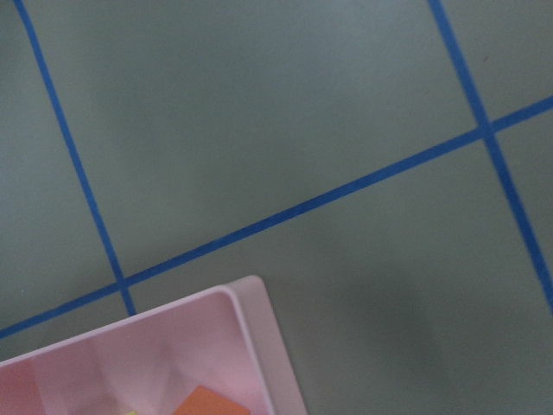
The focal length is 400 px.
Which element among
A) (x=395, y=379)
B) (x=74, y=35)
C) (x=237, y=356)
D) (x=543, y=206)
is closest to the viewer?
(x=543, y=206)

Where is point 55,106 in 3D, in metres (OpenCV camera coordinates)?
(-0.253, -0.114, 0.455)

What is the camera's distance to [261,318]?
1.216ft

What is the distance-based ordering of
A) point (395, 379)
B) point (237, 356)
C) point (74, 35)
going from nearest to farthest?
point (395, 379), point (237, 356), point (74, 35)

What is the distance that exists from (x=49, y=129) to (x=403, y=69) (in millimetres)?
390

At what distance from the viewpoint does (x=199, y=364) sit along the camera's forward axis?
418 millimetres

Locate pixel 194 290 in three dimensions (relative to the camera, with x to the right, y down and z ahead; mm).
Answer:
(-87, 90, 422)

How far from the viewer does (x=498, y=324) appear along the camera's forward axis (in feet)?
1.173

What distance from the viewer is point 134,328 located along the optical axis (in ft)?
1.425

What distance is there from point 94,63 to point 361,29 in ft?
0.953

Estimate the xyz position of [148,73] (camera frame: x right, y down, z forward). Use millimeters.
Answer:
(-138, -142, 428)

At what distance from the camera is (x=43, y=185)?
46.1cm

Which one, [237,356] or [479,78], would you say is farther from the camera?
[237,356]

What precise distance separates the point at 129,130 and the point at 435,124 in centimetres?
31.5

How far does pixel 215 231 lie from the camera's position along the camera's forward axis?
41.5 cm

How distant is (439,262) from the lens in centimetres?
36.7

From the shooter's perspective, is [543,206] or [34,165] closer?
[543,206]

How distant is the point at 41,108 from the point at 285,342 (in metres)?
0.380

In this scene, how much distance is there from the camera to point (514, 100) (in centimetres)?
35.1

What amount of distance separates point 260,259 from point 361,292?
10.4 cm

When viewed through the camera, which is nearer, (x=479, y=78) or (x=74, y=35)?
(x=479, y=78)

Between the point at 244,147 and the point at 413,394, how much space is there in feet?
0.946

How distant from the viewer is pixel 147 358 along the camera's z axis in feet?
1.416
